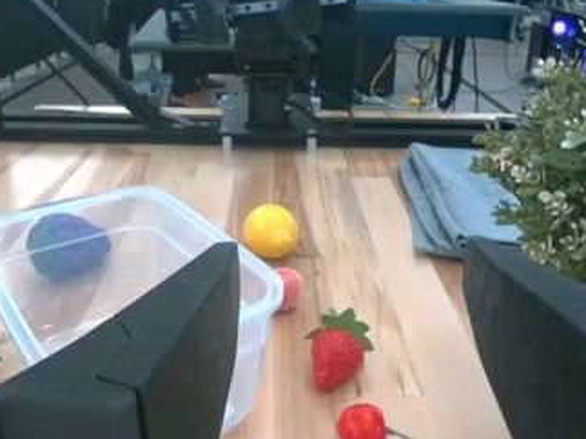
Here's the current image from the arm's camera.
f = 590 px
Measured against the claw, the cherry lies right.
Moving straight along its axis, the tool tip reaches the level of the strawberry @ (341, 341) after 7.4 inches.
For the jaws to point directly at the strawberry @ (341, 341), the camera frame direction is down.
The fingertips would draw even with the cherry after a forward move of 5.2 inches.
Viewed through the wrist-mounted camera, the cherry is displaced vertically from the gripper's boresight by 6.7 inches down.
